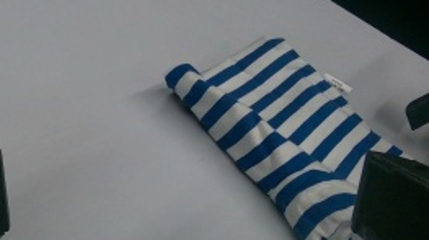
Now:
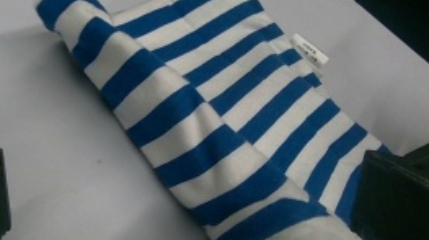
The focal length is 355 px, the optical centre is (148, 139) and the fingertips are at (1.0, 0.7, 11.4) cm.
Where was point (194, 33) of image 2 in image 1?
[253, 79]
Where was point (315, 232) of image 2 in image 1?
[333, 187]
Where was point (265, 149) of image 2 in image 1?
[306, 148]
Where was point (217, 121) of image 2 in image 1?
[271, 130]
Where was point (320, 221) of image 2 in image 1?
[337, 182]
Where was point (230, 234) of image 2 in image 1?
[283, 192]
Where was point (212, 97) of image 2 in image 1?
[269, 118]
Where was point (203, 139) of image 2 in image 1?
[263, 140]
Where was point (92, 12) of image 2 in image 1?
[195, 77]
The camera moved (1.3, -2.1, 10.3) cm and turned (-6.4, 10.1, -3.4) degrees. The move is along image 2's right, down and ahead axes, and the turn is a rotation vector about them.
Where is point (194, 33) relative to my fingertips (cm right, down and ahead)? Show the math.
Same point in image 1: (253, 79)
Lens distortion: small
With the camera's turn undone = (253, 79) rotated by (6.4, -10.1, 3.4) degrees = (194, 45)
Parallax in y = 45 - 33 = 12 px
Pixels from centre = 45 - 139 = -94 px
Depth = (focal length × move down - pixels from centre × move ahead) / parallax = (355 × (-2.1) - (-94) × 10.3) / 12 = (-745.5 - (-968.2)) / 12 = 222.7 / 12 = 18.6 cm
Right of the camera = (x - centre x) × depth / focal length = (194 - 148) × 18.6 / 355 = 2.4 cm
Down from the camera = (y - centre y) × depth / focal length = (33 - 139) × 18.6 / 355 = -5.6 cm
Offset = (right, down, depth) - fingertips = (2.4, -5.6, 18.6) - (1.0, 0.7, 11.4) = (1.4, -6.3, 7.2) cm
Between the fingers? no
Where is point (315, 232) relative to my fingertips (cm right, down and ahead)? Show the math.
Same point in image 1: (333, 187)
Lens distortion: small
With the camera's turn undone = (333, 187) rotated by (6.4, -10.1, 3.4) degrees = (256, 153)
Parallax in y = 153 - 232 = -79 px
Pixels from centre = 153 - 139 = 14 px
Depth = (focal length × move down - pixels from centre × move ahead) / parallax = (355 × (-2.1) - 14 × 10.3) / (-79) = (-745.5 - 144.2) / (-79) = -889.7 / (-79) = 11.3 cm
Right of the camera = (x - centre x) × depth / focal length = (315 - 148) × 11.3 / 355 = 5.3 cm
Down from the camera = (y - centre y) × depth / focal length = (232 - 139) × 11.3 / 355 = 3.0 cm
Offset = (right, down, depth) - fingertips = (5.3, 3.0, 11.3) - (1.0, 0.7, 11.4) = (4.3, 2.3, -0.1) cm
Between the fingers? no
